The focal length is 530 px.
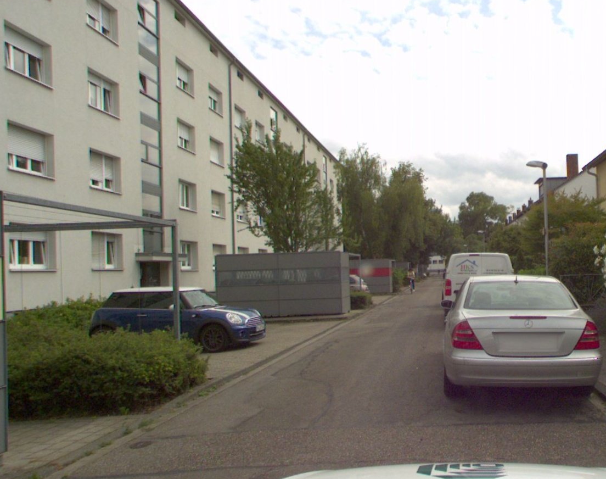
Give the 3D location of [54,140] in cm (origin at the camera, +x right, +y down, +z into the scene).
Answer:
(-723, -298, 1954)

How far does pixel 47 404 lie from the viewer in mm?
7230

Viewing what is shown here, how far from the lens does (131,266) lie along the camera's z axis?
75.7 feet

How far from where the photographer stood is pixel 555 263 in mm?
13719

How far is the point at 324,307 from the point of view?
64.2ft

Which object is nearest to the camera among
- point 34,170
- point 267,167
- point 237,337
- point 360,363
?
point 360,363

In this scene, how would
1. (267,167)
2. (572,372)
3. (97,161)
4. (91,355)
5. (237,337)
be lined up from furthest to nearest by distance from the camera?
(267,167) → (97,161) → (237,337) → (91,355) → (572,372)

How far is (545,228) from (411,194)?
1184 inches

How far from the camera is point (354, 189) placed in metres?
50.9

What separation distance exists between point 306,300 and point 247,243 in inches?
608

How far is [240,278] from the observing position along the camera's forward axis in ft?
66.9

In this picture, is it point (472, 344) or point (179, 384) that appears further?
point (179, 384)

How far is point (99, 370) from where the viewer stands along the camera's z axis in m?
6.93

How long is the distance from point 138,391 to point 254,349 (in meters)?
5.40

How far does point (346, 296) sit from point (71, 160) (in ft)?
32.4

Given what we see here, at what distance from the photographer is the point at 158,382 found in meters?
7.02

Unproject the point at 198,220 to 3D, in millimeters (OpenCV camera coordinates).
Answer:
(-4596, -852, 28685)

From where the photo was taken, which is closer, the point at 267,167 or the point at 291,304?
the point at 291,304

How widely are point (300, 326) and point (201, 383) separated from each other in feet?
30.6

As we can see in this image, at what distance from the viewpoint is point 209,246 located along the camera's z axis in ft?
97.2

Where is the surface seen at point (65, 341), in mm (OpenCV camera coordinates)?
(-2857, 1311, 7901)

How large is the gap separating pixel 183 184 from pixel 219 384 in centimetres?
2086

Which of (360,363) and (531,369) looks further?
(360,363)
